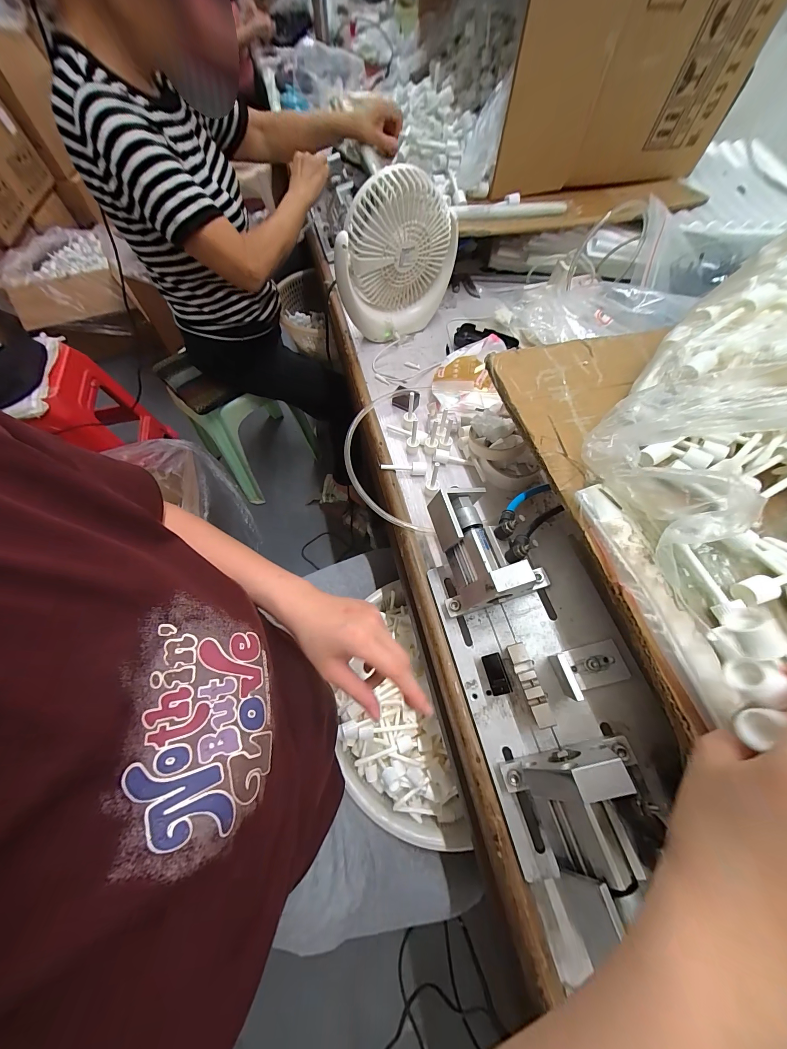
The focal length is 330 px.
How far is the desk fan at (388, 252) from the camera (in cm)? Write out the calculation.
Edge pixels: (394, 163), (394, 340)
Actual span ≈ 28.6 cm
Span in the image = 340 - 163 = 177 px
Distance from the camera = focal length * actual span / span in the image = 330 * 28.6 / 177 = 53.3 cm
